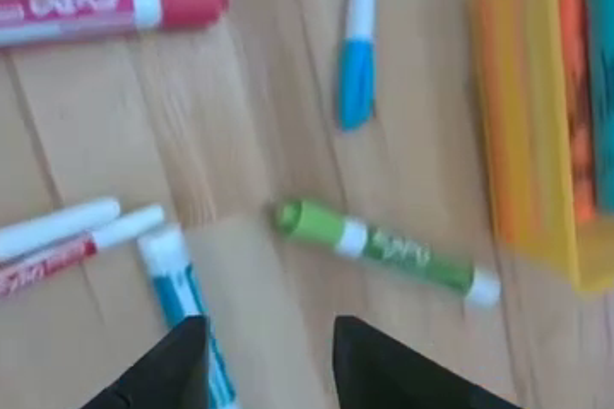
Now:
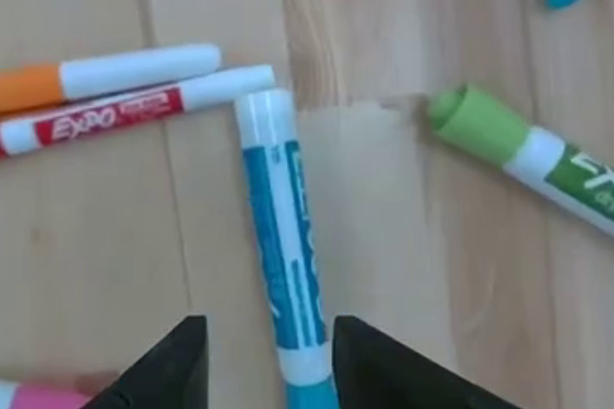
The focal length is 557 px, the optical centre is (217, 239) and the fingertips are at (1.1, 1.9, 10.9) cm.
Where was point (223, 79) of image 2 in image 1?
[124, 223]
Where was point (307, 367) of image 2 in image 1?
out of view
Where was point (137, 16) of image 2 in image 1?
[41, 180]
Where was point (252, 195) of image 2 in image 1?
[165, 311]
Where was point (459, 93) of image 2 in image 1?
[297, 207]
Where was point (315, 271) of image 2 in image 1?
[220, 352]
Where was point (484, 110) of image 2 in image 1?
[315, 215]
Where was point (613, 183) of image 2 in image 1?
[399, 249]
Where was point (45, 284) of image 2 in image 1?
out of view
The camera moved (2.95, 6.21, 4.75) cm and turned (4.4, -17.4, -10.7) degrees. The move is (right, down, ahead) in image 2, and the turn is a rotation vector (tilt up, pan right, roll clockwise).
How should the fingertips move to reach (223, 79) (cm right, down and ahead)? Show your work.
Same point in image 1: (124, 223)
Lens distortion: small
With the camera's turn undone = (124, 223) rotated by (-4.4, 17.4, 10.7) degrees = (294, 265)
Shift in y = 265 − 79 = 186 px
Pixels from centre = 265 − 239 = 26 px
Depth = (focal length × move down − pixels from centre × move ahead) / shift = (557 × 6.21 − 26 × 4.75) / 186 = (3458.97 − 123.5) / 186 = 3335.47 / 186 = 17.9 cm
Right of the camera = (x − centre x) × depth / focal length = (223 − 217) × 17.9 / 557 = 0.2 cm
Down from the camera = (y − centre y) × depth / focal length = (79 − 239) × 17.9 / 557 = -5.1 cm
Offset = (right, down, depth) − fingertips = (0.2, -5.1, 17.9) − (1.1, 1.9, 10.9) = (-0.9, -7.0, 7.0) cm
Between the fingers? no
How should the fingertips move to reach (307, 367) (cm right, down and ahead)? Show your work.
Same point in image 1: out of view, so can't triangulate
Estimated depth ≈ 17.5 cm
Right of the camera = (x − centre x) × depth / focal length = (307 − 217) × 17.5 / 557 = 2.8 cm
Down from the camera = (y − centre y) × depth / focal length = (367 − 239) × 17.5 / 557 = 4.0 cm
Offset = (right, down, depth) − fingertips = (2.8, 4.0, 17.5) − (1.1, 1.9, 10.9) = (1.7, 2.1, 6.6) cm
Between the fingers? no
